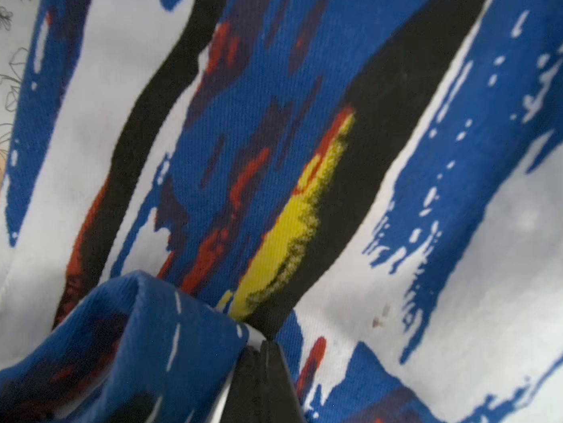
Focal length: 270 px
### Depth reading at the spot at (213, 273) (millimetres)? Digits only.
94

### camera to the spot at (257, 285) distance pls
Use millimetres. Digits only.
96

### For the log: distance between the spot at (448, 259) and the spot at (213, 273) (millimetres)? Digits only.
75

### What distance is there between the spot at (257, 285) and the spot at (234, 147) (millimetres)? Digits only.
46

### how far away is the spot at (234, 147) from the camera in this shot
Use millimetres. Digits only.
84

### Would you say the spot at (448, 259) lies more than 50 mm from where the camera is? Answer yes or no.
Yes

